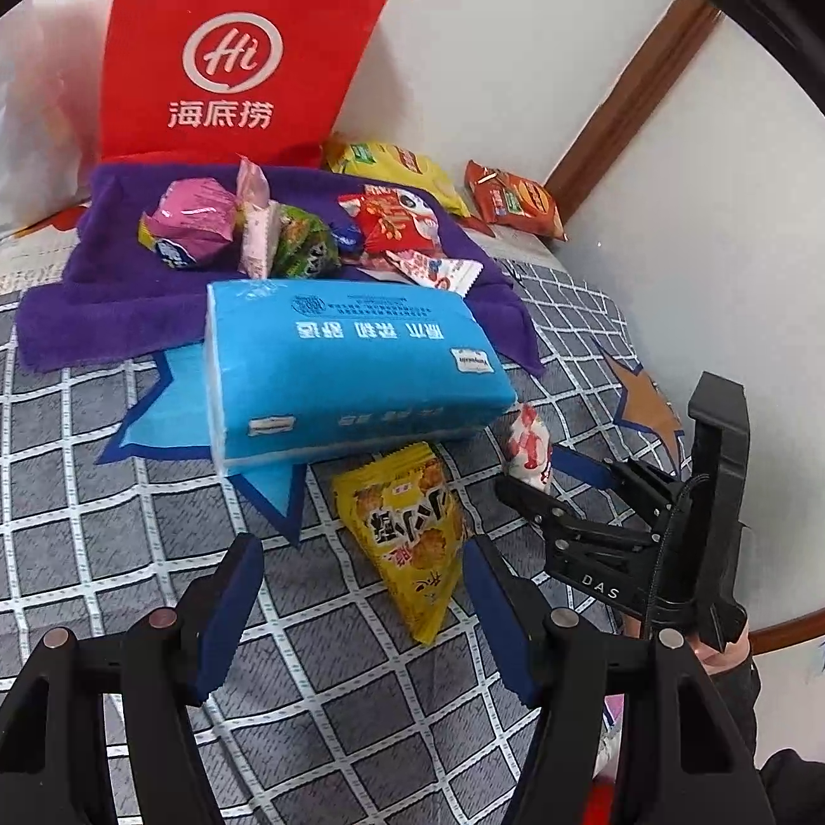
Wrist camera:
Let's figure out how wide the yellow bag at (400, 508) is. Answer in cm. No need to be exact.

5 centimetres

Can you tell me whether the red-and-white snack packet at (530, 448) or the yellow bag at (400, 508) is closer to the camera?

the yellow bag

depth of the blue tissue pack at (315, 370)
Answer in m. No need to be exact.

0.16 metres

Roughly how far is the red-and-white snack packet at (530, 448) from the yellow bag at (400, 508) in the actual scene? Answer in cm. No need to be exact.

12 centimetres

